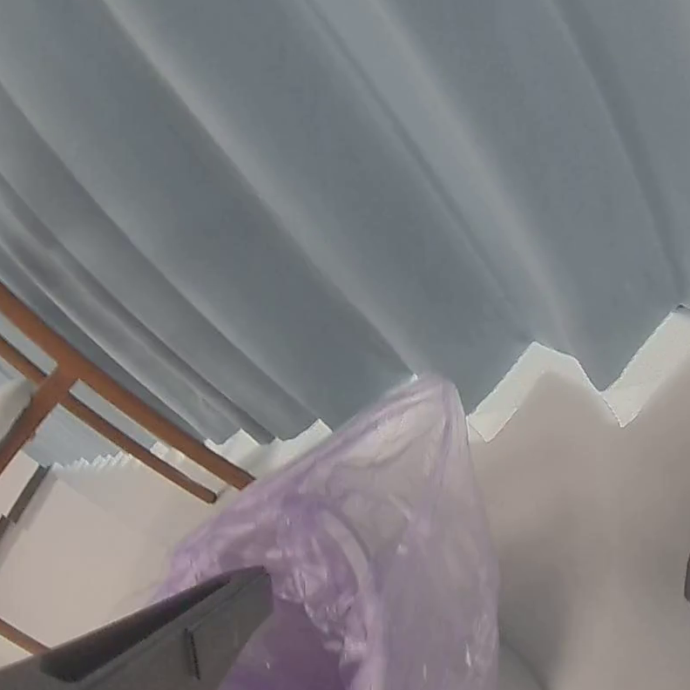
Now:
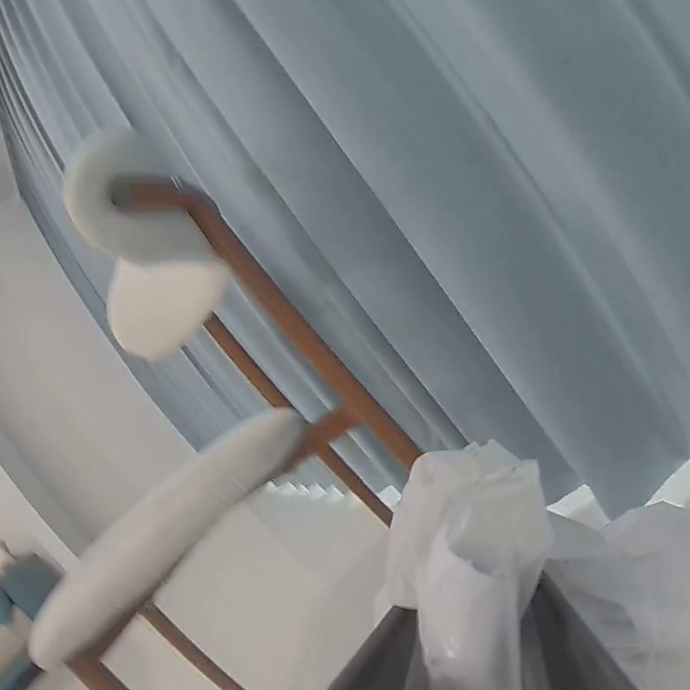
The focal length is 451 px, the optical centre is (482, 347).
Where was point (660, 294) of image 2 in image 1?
[302, 225]
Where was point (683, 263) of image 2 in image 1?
[312, 194]
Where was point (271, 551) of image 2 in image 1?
[90, 528]
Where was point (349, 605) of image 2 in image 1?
[154, 563]
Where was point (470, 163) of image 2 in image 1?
[142, 117]
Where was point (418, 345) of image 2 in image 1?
[139, 297]
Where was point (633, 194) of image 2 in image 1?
[253, 136]
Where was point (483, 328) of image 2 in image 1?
[173, 275]
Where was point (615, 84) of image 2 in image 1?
[233, 32]
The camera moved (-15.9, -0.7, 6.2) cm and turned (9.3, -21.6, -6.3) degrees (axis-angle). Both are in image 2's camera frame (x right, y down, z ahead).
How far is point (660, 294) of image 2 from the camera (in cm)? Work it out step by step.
Same point in image 1: (302, 225)
Lens distortion: too large to triangulate
Depth by eye ≈ 38.8 cm
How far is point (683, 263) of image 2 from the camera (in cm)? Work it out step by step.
Same point in image 1: (312, 194)
Lens distortion: too large to triangulate
Depth by eye ≈ 36.3 cm
